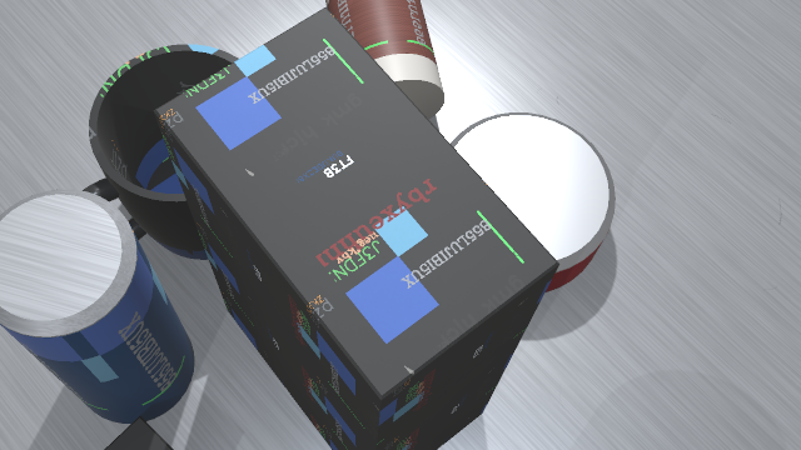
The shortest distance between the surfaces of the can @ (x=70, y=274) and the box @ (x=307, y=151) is 2 cm.
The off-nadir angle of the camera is 24 degrees.
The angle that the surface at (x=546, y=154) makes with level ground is 0 degrees.
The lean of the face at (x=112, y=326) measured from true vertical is 0 degrees.
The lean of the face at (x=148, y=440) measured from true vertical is 90 degrees.
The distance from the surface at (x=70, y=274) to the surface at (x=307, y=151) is 9 cm.
